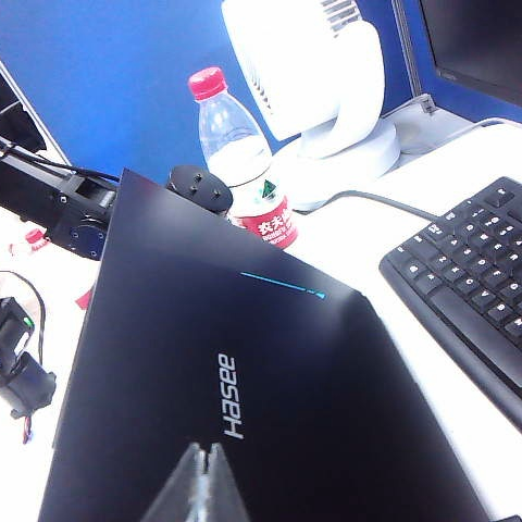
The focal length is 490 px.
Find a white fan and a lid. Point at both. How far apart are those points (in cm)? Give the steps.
White fan: pixel (308, 53), depth ≈ 60.6 cm
Lid: pixel (207, 82), depth ≈ 43.0 cm
Gap across the image ≈ 14.5 cm
Depth gap = 60.6 - 43.0 = 17.6 cm
Distance = √(gap across the image² + depth gap²) = √(14.5² + 17.6²) = 22.8 cm
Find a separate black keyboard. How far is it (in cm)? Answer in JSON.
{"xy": [495, 277], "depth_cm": 38.5}
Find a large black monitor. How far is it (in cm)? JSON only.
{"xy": [521, 51], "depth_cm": 33.6}
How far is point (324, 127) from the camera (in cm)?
69.6
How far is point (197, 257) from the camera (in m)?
0.299
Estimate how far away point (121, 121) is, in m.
0.767
